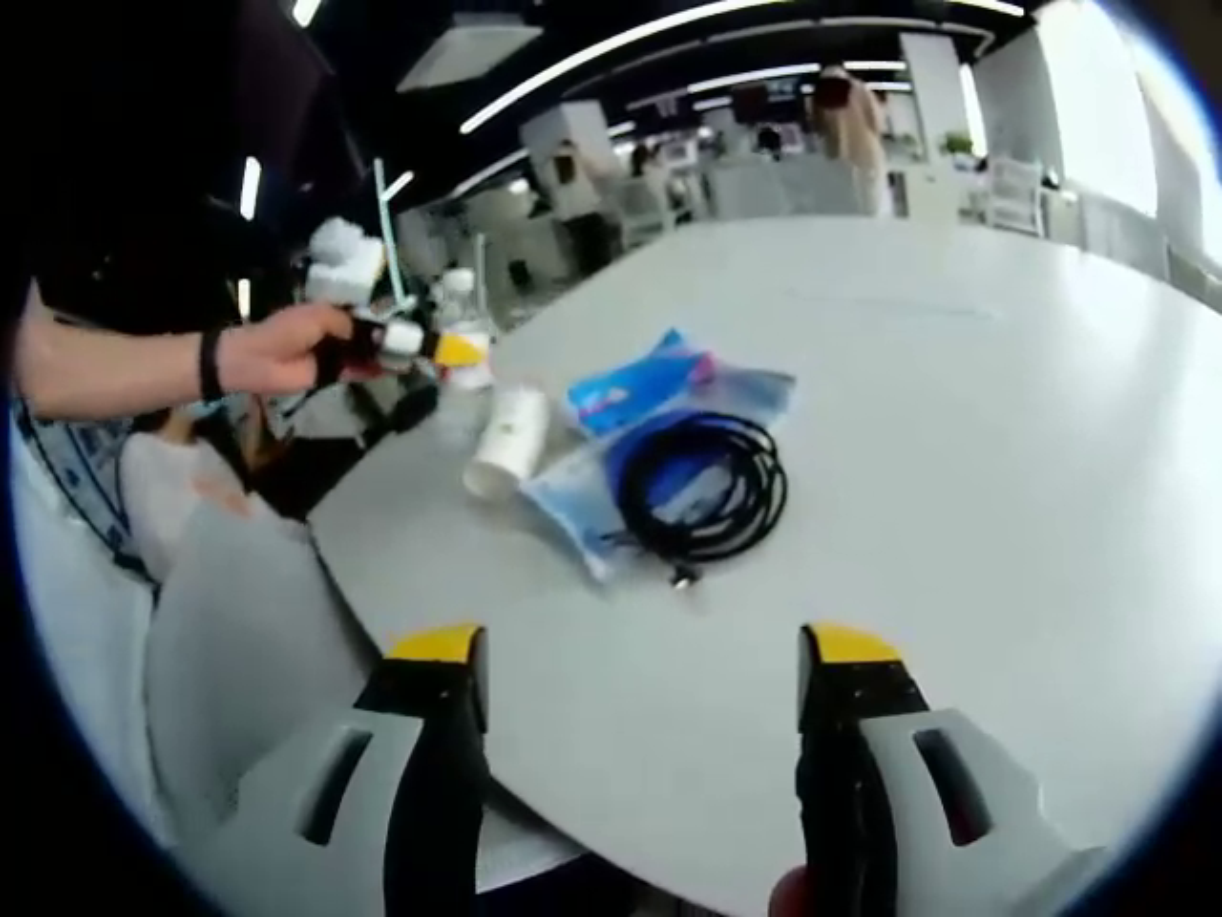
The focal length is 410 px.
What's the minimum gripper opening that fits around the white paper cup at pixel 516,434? about 5.0 cm
